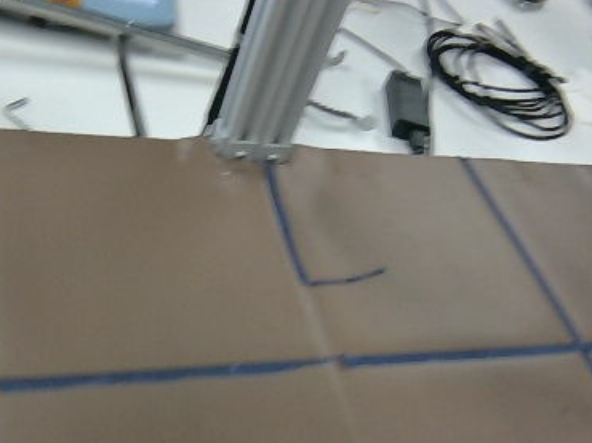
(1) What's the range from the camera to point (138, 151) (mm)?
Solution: Around 625mm
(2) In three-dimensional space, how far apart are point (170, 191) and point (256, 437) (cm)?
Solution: Around 22.2cm
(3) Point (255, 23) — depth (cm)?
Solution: Around 56.8cm
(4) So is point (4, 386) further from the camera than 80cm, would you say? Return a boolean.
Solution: False
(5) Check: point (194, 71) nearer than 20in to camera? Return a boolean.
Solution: False
